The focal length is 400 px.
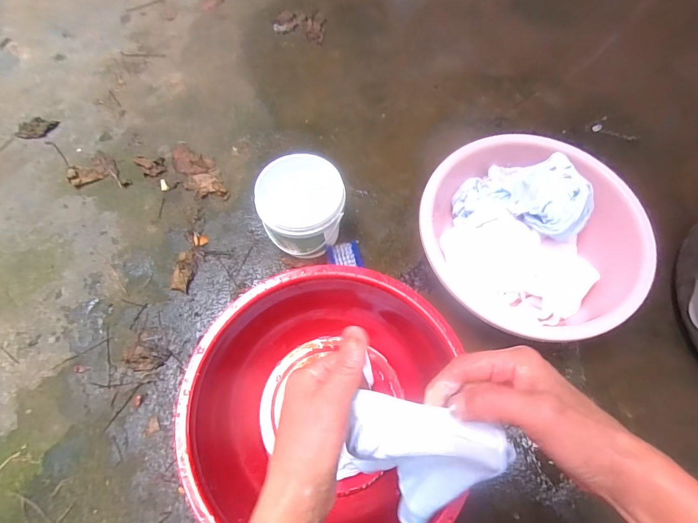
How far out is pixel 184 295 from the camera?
0.63 m

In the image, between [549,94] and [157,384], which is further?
[549,94]

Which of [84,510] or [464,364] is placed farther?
[84,510]

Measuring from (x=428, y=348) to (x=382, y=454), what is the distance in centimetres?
28.4

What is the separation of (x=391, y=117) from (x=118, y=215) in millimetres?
529

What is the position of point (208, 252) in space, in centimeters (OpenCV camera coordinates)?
(-23.5, -1.5, 66.4)

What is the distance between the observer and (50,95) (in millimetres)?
786

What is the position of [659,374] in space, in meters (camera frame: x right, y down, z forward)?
(0.457, 0.166, 0.587)

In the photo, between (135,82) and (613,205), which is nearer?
(613,205)

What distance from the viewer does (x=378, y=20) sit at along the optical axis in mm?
870

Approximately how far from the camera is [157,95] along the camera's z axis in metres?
0.79

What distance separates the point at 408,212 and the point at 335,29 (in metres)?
0.46

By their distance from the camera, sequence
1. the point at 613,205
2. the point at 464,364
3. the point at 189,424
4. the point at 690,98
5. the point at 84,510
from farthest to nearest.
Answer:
the point at 690,98 → the point at 613,205 → the point at 84,510 → the point at 189,424 → the point at 464,364

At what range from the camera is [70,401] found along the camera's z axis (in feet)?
1.89

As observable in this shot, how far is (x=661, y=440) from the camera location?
0.55 m

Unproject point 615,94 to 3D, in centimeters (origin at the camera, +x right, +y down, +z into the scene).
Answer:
(51.9, -32.5, 77.7)

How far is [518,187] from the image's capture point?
59.1 centimetres

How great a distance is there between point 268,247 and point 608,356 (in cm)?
55.5

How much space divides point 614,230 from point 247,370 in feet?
1.88

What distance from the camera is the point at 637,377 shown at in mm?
586

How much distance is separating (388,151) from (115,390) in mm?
600

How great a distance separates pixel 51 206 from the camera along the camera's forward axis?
69.4 centimetres

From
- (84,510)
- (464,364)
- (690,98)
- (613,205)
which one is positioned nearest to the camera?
(464,364)
